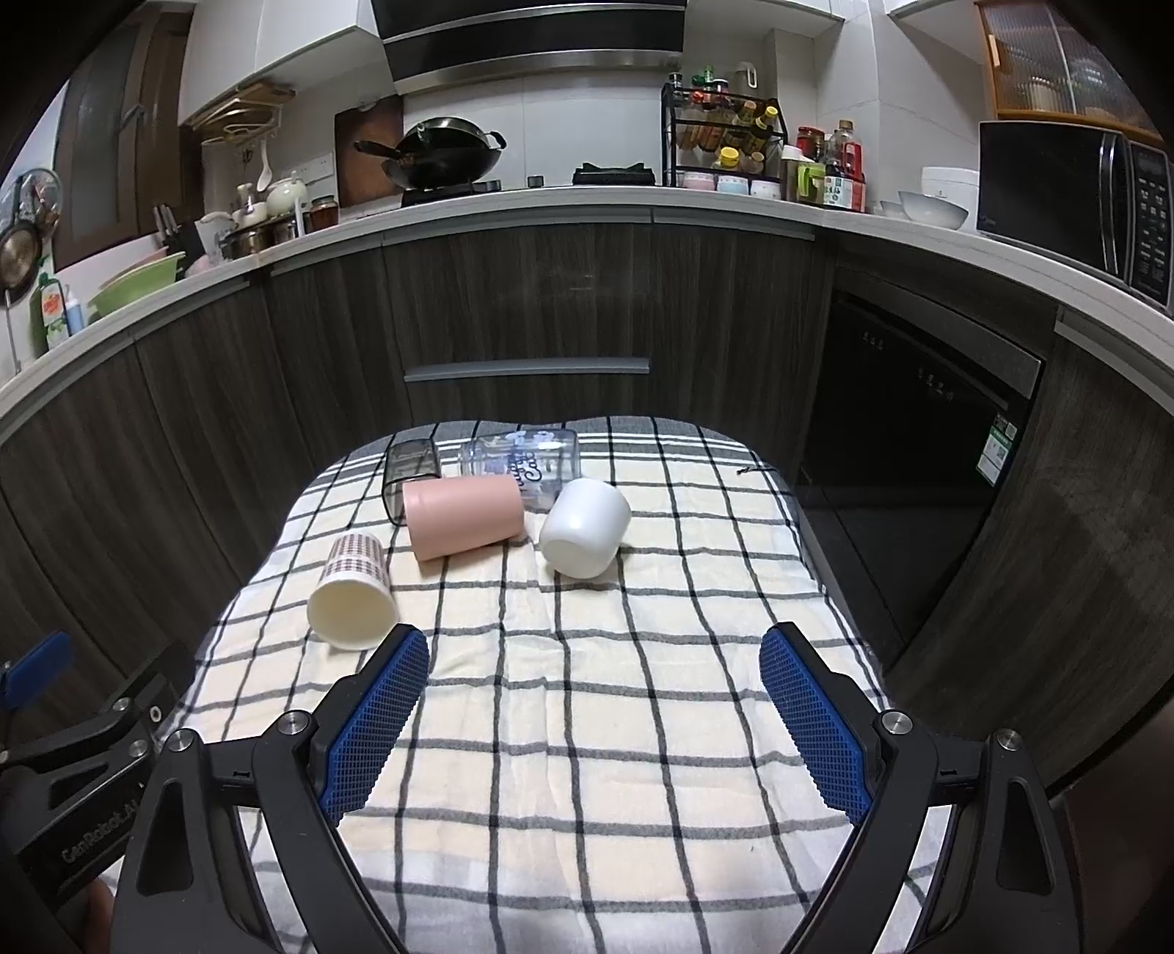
If a robot used the white cup at x=585, y=529's position as its estimate of where the patterned paper cup at x=353, y=595 is, which way would that estimate be off in the image, left or right? Answer: right
If the camera swivels sideways, in which direction, right or left, is the patterned paper cup at x=353, y=595 lost before it is ever centred? Answer: right
